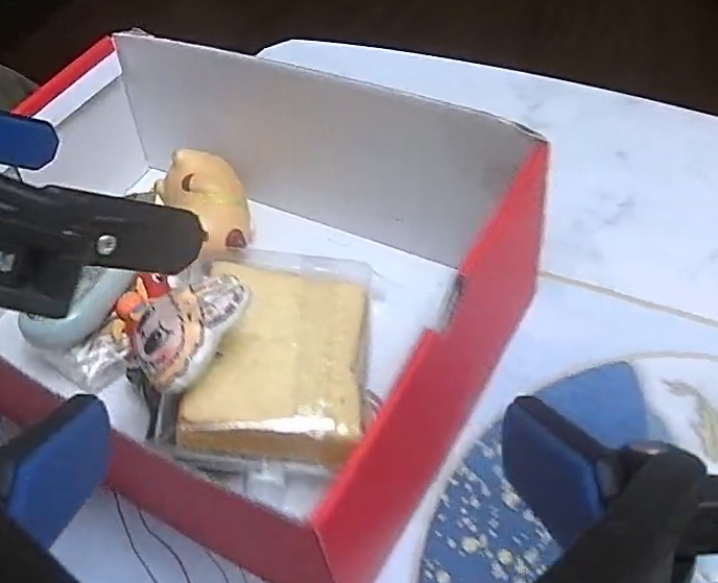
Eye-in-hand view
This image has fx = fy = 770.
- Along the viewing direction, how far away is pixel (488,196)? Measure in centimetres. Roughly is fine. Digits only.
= 38
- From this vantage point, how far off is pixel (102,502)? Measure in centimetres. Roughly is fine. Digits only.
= 34
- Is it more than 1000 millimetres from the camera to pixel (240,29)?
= Yes.
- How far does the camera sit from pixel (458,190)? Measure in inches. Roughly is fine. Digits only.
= 15
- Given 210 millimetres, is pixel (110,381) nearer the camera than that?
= No.
